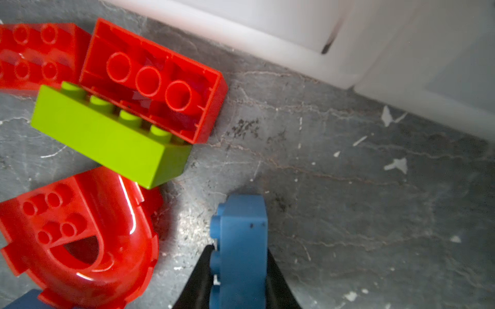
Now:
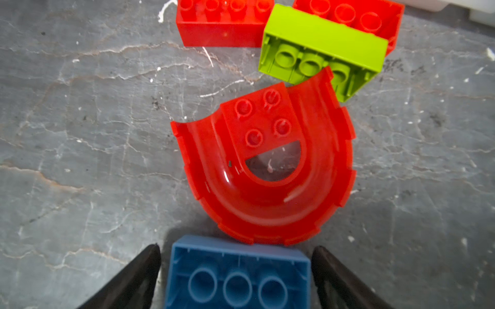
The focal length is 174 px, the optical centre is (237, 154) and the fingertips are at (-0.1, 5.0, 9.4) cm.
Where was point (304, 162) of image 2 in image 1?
[103, 254]
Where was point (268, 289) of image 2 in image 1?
out of view
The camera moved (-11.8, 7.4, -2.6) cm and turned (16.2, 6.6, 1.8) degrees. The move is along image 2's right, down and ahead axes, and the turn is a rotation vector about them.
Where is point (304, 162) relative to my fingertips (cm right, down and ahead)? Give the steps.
Match in image 1: (103, 254)
Lens distortion: small
Corrected for the turn = (103, 254) rotated by (-16.2, -6.6, -1.8) degrees = (28, 362)
Parallax in x = 28 - 304 = -276 px
Pixels from centre = 28 - 237 = -209 px
Depth = (focal length * move right - pixels from centre * move ahead) / parallax = (174 * (-11.8) - (-209) * (-2.6)) / (-276) = (-2053.2 - 543.4) / (-276) = -2596.6 / (-276) = 9.4 cm
Right of the camera = (x - centre x) * depth / focal length = (304 - 237) * 9.4 / 174 = 3.6 cm
Down from the camera = (y - centre y) * depth / focal length = (162 - 154) * 9.4 / 174 = 0.4 cm
From the fingertips = (right, down, depth) - fingertips = (3.6, 0.4, 9.4) - (-0.1, 5.0, 9.4) = (3.7, -4.6, 0.0) cm
Is that point where the fingertips would close? no
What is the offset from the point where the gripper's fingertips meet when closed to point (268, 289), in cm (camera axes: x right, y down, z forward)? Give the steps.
Match in image 1: out of view, so can't triangulate
Depth by eye ~ 7.8 cm
Right of the camera ~ 1.4 cm
Down from the camera ~ 5.7 cm
From the fingertips = (right, down, depth) - fingertips = (1.4, 5.7, 7.8) - (-0.1, 5.0, 9.4) = (1.5, 0.7, -1.6) cm
Is that point where the fingertips would close? yes
